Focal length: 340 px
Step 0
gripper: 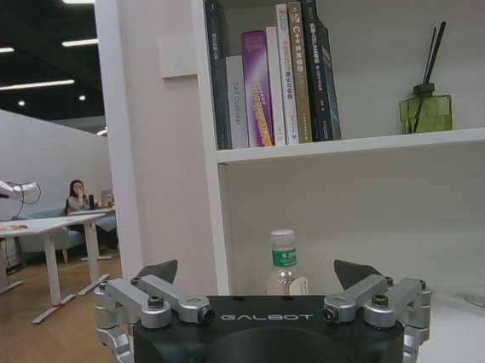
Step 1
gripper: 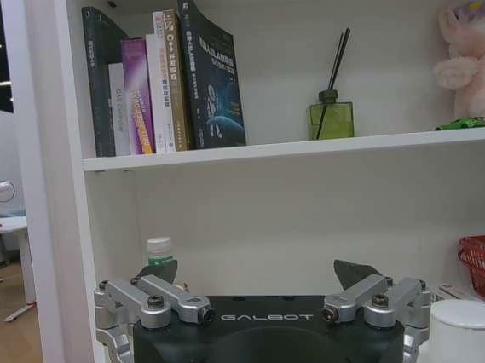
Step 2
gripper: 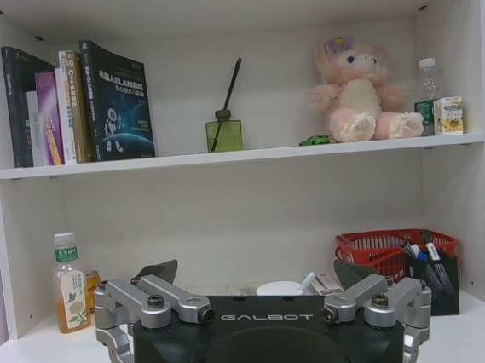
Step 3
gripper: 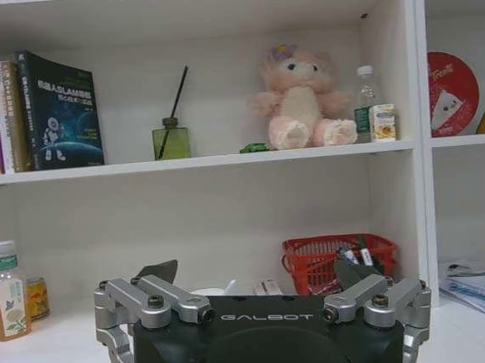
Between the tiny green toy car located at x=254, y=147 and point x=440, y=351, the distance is 48 cm.
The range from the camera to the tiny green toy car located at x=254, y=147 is 71 cm.
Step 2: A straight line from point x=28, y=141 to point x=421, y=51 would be 95 cm long.
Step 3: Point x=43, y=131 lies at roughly 72 cm from the camera.
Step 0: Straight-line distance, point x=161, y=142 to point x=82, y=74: 419 cm.
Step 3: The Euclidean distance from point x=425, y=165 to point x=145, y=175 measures 61 cm.
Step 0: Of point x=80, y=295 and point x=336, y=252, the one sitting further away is point x=80, y=295.
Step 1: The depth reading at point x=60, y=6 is 44 cm.
